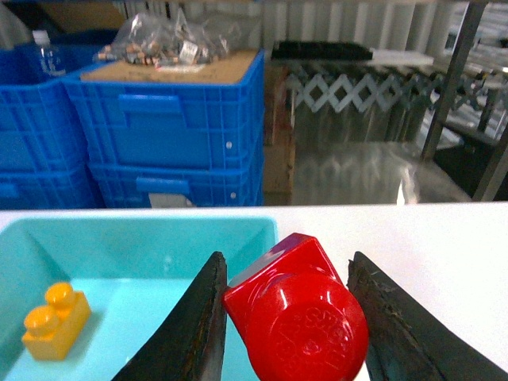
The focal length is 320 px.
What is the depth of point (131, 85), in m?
0.53
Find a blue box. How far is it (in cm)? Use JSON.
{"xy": [186, 126], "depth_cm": 55.5}
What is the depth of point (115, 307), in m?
0.39
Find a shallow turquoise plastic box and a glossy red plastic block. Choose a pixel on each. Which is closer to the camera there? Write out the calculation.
Shallow turquoise plastic box: pixel (129, 283), depth ≈ 42.3 cm
Glossy red plastic block: pixel (300, 325), depth ≈ 6.9 cm
Compare the depths: 6.9 < 42.3
Answer: glossy red plastic block
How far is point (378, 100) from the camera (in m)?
1.43
